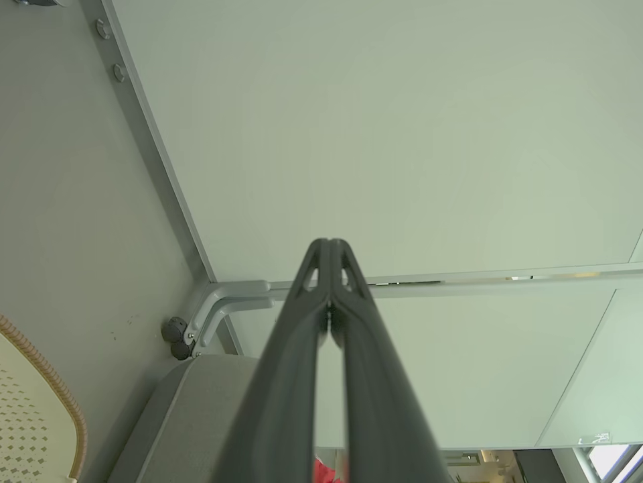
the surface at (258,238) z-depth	866mm
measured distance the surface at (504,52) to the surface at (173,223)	850mm
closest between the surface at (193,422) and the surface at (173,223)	the surface at (193,422)
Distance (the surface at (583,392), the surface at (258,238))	1275mm
